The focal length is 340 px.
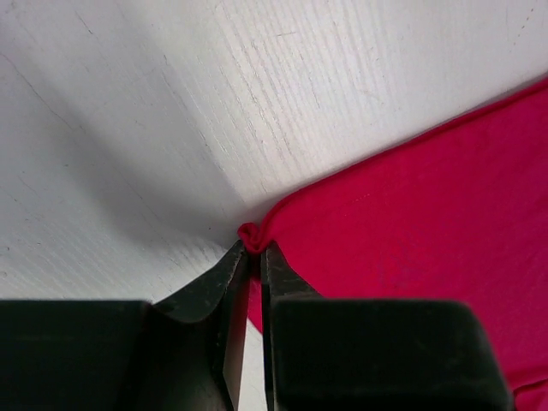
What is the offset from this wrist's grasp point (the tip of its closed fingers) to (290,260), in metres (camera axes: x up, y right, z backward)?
(-0.009, 0.017, -0.015)

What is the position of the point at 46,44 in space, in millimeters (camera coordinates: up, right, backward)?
(46, -62, -93)

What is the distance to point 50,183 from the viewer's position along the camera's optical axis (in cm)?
11.3

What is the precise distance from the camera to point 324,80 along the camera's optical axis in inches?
4.78

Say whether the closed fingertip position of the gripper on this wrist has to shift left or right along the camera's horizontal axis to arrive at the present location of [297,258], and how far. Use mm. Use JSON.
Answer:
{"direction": "right", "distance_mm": 20}

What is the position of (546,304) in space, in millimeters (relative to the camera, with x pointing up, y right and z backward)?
(-79, 231, -276)

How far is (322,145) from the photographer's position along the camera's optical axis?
136mm

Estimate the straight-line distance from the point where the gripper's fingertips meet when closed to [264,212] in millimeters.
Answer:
16

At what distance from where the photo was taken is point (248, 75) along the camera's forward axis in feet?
0.371

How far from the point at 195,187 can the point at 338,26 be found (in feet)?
0.251

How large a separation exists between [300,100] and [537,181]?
0.515ft

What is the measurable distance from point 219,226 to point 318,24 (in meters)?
0.084

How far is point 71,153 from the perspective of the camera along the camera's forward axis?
0.110m

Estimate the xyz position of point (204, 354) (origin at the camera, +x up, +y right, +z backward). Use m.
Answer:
(-0.030, -0.013, -0.070)

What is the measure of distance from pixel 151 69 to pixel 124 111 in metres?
0.016

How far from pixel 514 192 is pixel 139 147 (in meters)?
0.196

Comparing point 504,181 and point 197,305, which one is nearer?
point 197,305

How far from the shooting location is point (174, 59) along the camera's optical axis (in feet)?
0.341

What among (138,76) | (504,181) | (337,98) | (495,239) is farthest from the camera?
(495,239)

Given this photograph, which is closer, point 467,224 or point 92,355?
point 92,355

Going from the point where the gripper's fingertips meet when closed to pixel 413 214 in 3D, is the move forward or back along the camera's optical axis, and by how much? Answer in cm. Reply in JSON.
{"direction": "forward", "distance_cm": 2.3}

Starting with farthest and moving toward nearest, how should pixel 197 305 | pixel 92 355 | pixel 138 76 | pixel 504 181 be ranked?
pixel 504 181, pixel 138 76, pixel 197 305, pixel 92 355

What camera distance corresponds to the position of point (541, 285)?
0.255 metres

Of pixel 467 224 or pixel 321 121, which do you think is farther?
pixel 467 224

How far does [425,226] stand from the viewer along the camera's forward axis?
180 millimetres

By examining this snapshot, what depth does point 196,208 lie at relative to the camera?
13.4 cm

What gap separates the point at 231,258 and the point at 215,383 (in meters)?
0.048
